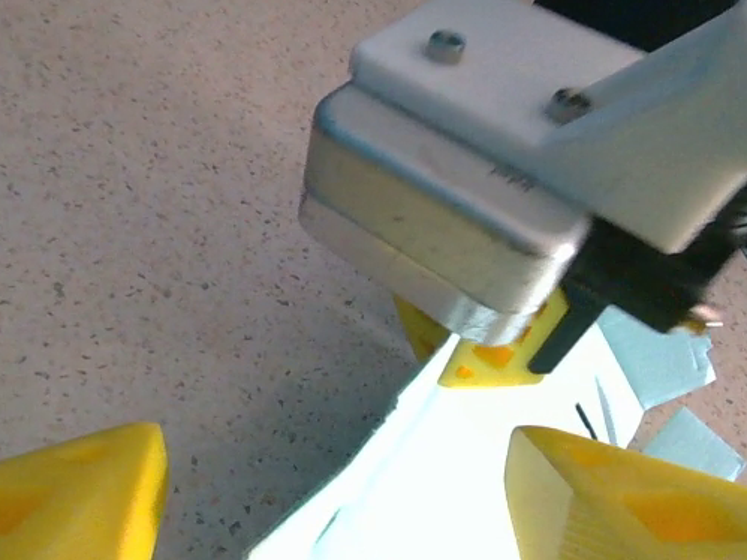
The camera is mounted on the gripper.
**Question:** If the white bracket seen at column 629, row 140 is going to bump into the grey metal block seen at column 433, row 207 by moving sideways, it has to move which way in the picture, left or right?
**Answer:** left

**Question:** A person faces the camera. To push the white bracket seen at column 629, row 140 toward the grey metal block seen at column 433, row 207, which way should they slide it, their left or right?
**Answer:** right

